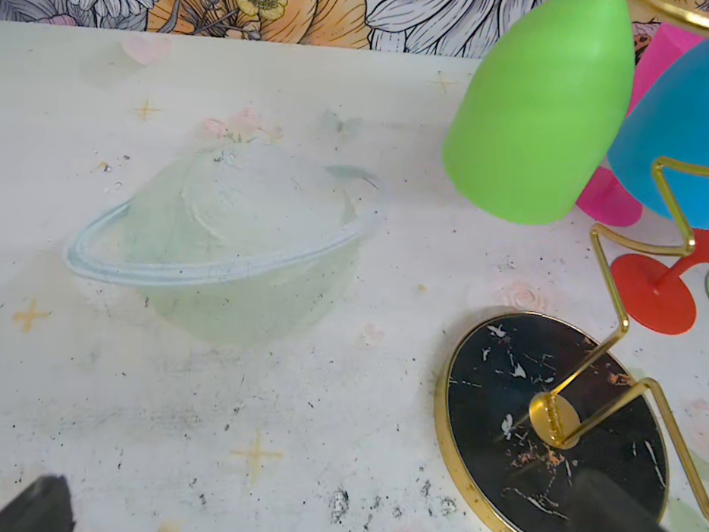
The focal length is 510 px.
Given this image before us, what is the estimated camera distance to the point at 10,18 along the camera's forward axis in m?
0.533

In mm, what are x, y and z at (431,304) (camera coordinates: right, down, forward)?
(60, 27, 423)

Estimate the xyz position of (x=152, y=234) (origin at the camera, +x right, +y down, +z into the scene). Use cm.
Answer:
(-16.6, -2.5, 40.8)

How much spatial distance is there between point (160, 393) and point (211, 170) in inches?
7.68

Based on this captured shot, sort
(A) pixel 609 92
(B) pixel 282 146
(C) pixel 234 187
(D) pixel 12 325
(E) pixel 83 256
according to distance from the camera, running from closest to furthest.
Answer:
(A) pixel 609 92 → (D) pixel 12 325 → (E) pixel 83 256 → (C) pixel 234 187 → (B) pixel 282 146

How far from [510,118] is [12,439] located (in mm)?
340

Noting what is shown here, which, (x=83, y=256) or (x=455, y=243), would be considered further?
(x=455, y=243)

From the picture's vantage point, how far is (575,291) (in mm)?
459

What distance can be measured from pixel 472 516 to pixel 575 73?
257 millimetres

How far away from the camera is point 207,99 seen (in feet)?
1.645

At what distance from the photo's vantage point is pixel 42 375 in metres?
0.336

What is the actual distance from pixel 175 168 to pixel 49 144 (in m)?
0.114

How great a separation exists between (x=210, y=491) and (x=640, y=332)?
35.7cm

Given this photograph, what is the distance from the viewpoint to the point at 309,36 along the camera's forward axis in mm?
597

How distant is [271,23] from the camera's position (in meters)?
0.579

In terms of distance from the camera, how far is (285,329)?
0.388m

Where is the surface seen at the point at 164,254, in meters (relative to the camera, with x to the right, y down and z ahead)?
(-0.154, -0.010, 0.401)

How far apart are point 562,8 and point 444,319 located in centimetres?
24.1

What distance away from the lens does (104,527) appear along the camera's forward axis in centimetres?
30.2

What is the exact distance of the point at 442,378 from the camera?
38.2 centimetres

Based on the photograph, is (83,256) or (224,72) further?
(224,72)

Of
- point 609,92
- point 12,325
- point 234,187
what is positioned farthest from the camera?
point 234,187

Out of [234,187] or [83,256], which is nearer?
[83,256]
